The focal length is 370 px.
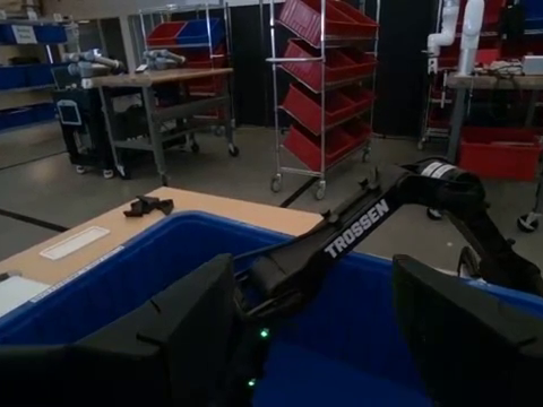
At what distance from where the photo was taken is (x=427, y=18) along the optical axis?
11.865 feet

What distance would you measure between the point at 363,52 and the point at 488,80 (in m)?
1.688

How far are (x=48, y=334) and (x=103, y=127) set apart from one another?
11.991 feet

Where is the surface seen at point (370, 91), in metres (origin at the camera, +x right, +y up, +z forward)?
(1.029, 1.168, 3.771)

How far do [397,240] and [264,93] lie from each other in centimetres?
321.1

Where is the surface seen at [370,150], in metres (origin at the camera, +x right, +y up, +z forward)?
(1.101, 0.584, 4.040)

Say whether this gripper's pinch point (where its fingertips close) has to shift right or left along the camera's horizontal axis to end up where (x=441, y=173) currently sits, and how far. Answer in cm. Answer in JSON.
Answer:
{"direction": "right", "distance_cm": 19.7}

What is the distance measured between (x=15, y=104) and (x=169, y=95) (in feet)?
8.972

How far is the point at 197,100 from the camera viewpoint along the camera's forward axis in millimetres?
3991

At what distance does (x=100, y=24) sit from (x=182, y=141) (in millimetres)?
2763

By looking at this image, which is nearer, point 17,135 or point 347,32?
point 347,32

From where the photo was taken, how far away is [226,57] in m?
4.923

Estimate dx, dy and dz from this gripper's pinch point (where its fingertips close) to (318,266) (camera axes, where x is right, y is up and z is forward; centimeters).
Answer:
(4.1, -5.3, 31.6)

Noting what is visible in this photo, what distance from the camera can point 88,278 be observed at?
466 mm

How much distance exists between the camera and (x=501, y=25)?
9.452 feet

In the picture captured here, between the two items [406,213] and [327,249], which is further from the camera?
[406,213]

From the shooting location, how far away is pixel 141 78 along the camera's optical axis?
132.04 inches

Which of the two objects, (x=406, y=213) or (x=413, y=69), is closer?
(x=406, y=213)

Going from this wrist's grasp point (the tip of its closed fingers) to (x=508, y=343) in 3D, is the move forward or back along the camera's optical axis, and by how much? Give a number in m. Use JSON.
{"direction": "back", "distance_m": 0.050}

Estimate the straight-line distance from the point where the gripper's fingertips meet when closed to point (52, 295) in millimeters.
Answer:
431

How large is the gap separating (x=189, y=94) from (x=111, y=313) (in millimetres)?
3845

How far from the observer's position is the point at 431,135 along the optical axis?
4.004m

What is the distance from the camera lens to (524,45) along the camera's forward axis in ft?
9.804

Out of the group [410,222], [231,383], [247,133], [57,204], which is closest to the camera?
[231,383]

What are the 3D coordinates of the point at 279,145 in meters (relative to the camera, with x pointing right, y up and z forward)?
(0.084, 0.556, 3.510)

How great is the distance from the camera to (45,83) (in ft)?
17.216

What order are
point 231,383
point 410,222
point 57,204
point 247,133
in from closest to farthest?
point 231,383 → point 410,222 → point 57,204 → point 247,133
